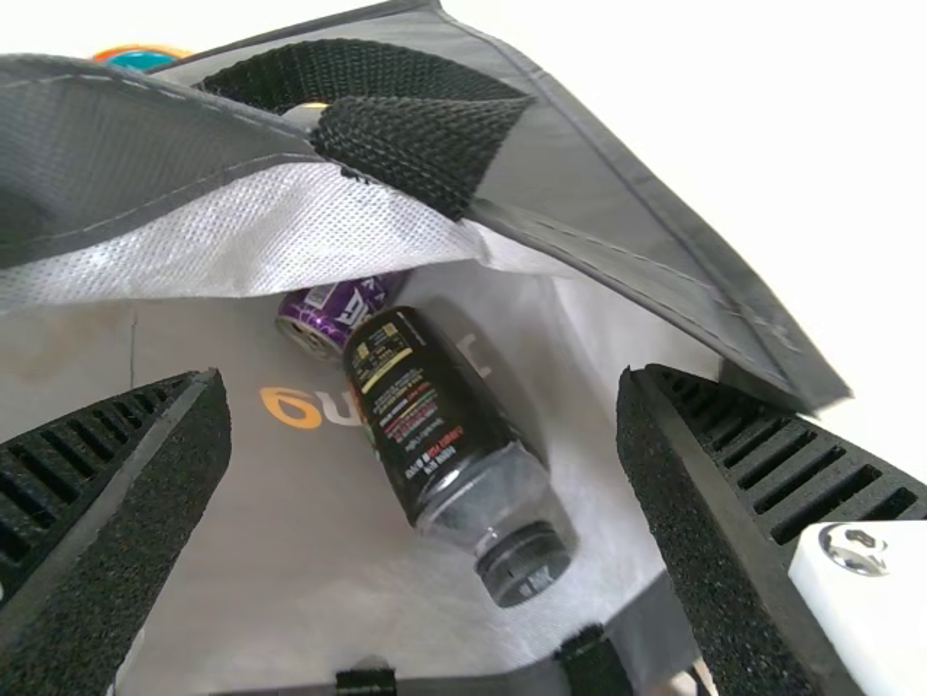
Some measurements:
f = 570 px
In this photo, of the purple can and the dark bottle, the more distant one is the purple can.
The real-world length of the dark bottle comes to approximately 163 mm.
From the image, the width of the dark bottle is estimated at 61 mm.
